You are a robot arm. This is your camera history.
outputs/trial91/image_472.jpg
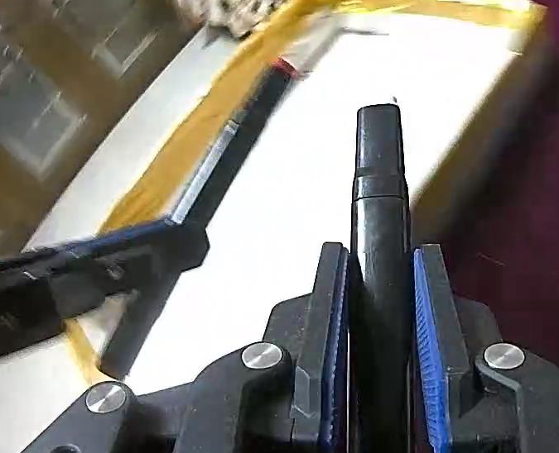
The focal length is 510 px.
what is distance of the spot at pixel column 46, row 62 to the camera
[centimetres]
264.2 cm.
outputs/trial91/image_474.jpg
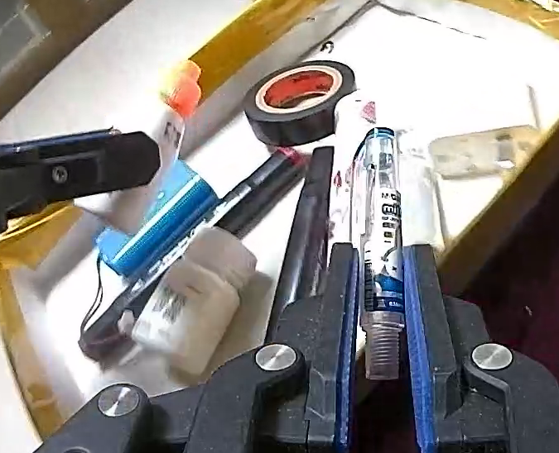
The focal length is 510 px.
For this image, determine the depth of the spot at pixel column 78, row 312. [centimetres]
25.5 cm.
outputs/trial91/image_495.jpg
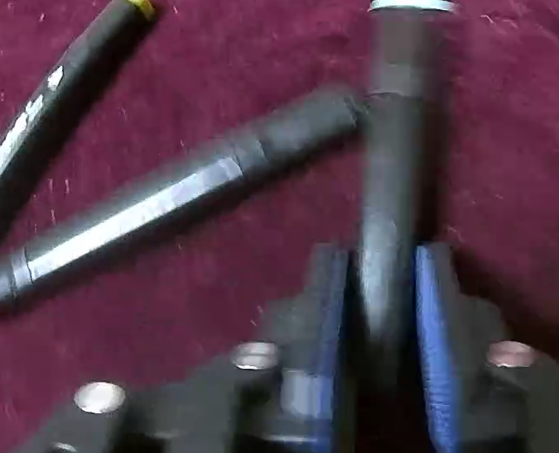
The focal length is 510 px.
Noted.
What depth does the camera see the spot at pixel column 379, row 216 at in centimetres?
11.9 cm.
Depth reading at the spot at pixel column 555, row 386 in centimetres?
6.8 cm.
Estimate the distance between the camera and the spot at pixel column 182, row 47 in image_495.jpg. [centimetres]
16.6 cm.
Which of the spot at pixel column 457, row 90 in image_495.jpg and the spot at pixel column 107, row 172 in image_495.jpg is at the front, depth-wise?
The spot at pixel column 457, row 90 in image_495.jpg.
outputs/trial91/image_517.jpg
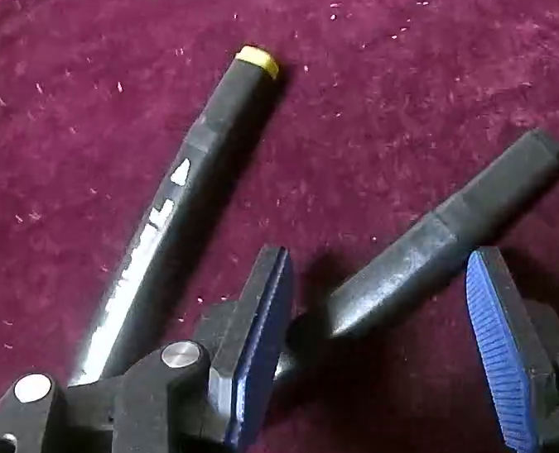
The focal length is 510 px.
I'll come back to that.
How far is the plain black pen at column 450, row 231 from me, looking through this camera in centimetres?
11.9 cm.
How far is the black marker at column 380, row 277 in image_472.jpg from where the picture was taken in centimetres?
11.6 cm.
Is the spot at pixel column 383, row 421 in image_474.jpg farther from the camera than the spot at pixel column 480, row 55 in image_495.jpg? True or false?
True.
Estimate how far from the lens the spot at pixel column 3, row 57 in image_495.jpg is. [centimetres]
19.4 cm.
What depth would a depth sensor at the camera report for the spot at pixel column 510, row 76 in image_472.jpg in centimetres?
21.5 cm.
